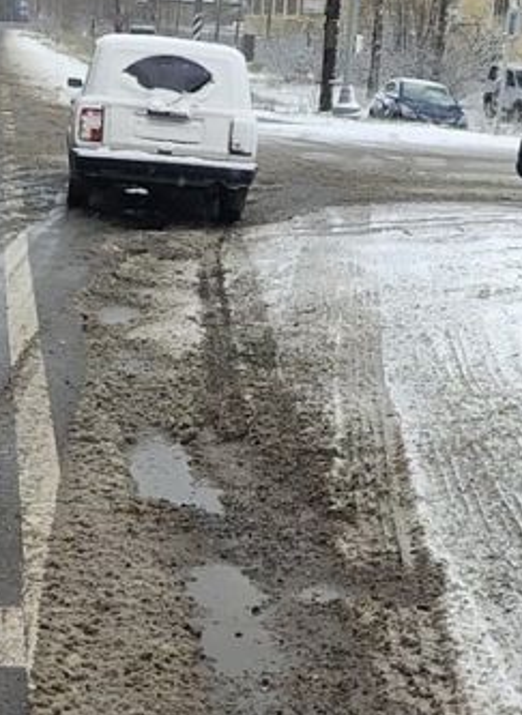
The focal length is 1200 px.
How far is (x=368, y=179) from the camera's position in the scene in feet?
50.4

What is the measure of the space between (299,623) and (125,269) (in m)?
5.40

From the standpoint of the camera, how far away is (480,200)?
13733 mm

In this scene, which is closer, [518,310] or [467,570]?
[467,570]

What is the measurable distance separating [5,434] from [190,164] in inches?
239

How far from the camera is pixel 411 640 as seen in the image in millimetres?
3775

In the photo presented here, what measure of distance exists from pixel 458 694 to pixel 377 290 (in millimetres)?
5038

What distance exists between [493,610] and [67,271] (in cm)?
534

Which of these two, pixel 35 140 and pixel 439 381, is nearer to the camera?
pixel 439 381

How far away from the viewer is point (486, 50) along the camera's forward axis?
142 feet

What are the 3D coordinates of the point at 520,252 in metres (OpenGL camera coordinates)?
(2.05, 0.83, -9.71)

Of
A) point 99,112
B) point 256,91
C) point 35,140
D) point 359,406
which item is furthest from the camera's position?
point 256,91

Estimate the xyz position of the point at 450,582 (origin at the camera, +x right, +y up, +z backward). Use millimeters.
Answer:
(639, -765, -4130)

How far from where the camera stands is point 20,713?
10.4 feet

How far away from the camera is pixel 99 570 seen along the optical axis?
4.06 m

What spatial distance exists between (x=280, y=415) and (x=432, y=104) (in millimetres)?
26902

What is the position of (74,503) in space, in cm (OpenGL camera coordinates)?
(-71, -56, -456)

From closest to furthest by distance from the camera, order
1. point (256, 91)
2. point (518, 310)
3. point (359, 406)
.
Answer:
point (359, 406) → point (518, 310) → point (256, 91)

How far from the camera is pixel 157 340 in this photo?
705 cm

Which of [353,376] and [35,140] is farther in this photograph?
[35,140]

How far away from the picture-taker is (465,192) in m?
14.6

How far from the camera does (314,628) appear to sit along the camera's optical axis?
3.87 meters

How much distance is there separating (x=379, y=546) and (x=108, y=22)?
7549cm
